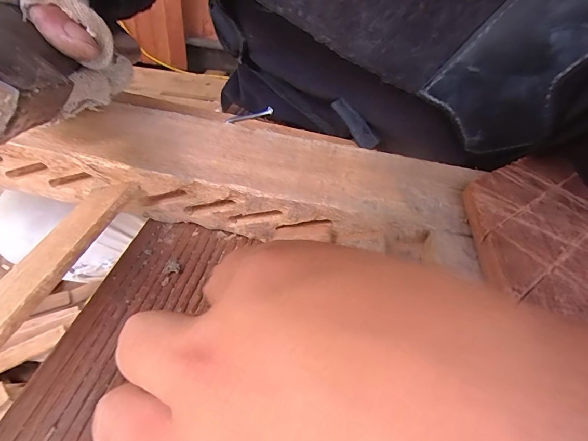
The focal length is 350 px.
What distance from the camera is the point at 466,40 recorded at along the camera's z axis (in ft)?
0.505

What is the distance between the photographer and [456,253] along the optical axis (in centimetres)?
15.8

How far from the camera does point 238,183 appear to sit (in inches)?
7.00

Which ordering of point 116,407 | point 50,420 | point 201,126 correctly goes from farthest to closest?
point 201,126 → point 50,420 → point 116,407

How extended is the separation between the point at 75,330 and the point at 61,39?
0.426 feet

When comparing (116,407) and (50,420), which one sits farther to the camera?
(50,420)

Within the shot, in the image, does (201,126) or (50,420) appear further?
(201,126)

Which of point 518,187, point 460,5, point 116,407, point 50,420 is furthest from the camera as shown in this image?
point 518,187

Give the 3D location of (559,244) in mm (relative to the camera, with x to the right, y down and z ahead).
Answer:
(112, 10, 150)

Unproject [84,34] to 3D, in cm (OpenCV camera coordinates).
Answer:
(-9.9, -8.8, 16.8)

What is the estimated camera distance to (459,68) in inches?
6.31

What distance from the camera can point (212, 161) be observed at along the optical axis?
7.43 inches

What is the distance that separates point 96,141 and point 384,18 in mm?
155

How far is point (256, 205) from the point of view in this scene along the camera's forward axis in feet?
0.589

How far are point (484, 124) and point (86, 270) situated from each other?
0.406m

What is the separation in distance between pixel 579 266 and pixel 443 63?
0.103 m

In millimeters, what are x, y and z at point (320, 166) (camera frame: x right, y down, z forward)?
(15, -30, 197)

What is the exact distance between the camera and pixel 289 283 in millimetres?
72

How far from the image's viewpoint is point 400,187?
19.0 cm

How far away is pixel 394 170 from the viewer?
0.660 ft

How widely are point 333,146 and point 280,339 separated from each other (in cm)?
16.2

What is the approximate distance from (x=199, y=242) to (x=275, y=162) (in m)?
0.060

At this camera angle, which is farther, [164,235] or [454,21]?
[164,235]
